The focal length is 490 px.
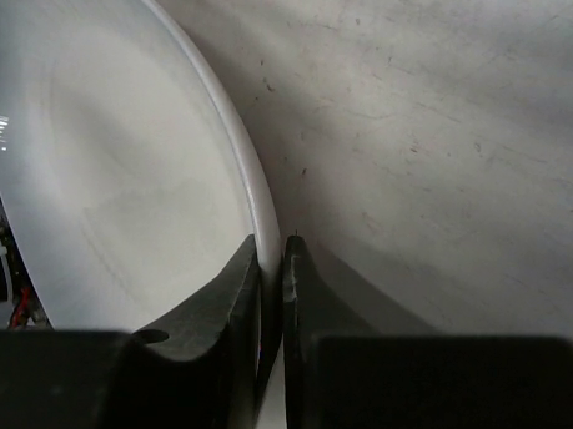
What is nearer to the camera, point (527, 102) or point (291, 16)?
point (527, 102)

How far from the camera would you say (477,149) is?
113 millimetres

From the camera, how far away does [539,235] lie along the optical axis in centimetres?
10.5

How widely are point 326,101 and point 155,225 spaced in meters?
0.121

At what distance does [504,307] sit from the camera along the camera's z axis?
0.114 m

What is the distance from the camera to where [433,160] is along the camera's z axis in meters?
0.122

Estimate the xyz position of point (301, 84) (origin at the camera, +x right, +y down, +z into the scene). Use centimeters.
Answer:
(0.5, -4.1, 15.2)

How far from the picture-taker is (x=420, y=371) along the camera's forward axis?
0.033 metres

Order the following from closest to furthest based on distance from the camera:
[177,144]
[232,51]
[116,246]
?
1. [232,51]
2. [177,144]
3. [116,246]

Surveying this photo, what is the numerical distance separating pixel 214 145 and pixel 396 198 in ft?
0.270

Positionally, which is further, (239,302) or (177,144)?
(177,144)

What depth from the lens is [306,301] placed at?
0.310ft

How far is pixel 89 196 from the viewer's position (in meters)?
0.282

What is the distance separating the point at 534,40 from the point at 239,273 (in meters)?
0.081

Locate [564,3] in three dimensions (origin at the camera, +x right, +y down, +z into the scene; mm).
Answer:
(56, -42, 94)

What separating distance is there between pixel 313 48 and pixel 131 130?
11.9 cm

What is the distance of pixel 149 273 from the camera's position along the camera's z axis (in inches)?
9.70

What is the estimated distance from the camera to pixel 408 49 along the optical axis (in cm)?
12.2

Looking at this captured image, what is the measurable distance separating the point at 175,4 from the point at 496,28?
0.141m

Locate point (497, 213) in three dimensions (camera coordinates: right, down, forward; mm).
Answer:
(49, 0, 112)

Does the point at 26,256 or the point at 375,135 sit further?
the point at 26,256

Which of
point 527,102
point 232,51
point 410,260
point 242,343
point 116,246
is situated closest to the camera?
point 242,343

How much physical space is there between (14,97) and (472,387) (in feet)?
1.052
